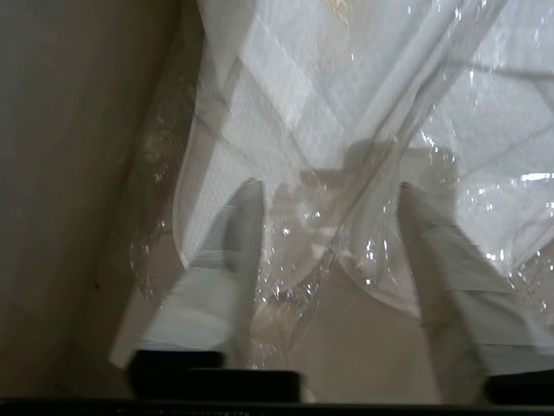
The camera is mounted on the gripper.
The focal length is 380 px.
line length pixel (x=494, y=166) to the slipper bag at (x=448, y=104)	50 mm
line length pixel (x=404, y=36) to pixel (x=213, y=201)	149 mm
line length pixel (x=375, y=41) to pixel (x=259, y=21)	64 mm
